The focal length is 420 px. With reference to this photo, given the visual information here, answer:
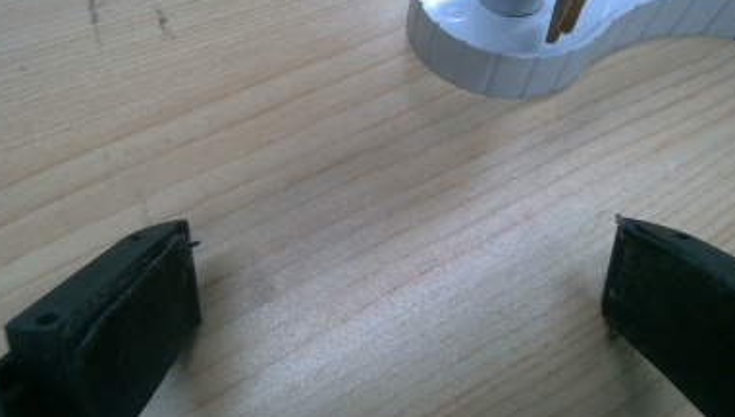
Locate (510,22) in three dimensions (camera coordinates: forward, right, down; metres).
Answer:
(0.121, 0.041, -0.053)

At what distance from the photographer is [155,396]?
0.09 metres

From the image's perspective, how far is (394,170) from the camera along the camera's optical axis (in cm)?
11.4

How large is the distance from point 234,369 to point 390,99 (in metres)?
0.08

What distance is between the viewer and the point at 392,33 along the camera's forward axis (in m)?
0.14

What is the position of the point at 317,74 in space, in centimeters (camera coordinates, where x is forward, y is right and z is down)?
(12.9, -1.6, -4.1)

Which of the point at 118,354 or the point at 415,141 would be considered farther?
the point at 415,141

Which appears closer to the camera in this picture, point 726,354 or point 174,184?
point 726,354

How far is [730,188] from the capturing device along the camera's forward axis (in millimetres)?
113

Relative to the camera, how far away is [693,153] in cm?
11.7

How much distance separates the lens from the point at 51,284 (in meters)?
0.10

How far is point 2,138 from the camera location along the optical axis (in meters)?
0.12

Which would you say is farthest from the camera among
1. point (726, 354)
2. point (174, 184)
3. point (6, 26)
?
point (6, 26)

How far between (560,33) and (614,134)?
0.03 meters

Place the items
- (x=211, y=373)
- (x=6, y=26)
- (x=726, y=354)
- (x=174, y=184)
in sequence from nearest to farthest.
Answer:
(x=726, y=354) < (x=211, y=373) < (x=174, y=184) < (x=6, y=26)

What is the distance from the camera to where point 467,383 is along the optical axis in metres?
0.09

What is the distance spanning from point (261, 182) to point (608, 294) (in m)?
0.09

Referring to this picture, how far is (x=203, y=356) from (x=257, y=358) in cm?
1.2

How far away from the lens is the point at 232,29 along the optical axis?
0.14 metres

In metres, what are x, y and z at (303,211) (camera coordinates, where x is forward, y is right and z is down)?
(0.108, -0.016, 0.001)

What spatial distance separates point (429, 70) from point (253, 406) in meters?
0.10

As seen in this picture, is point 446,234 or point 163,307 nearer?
point 163,307
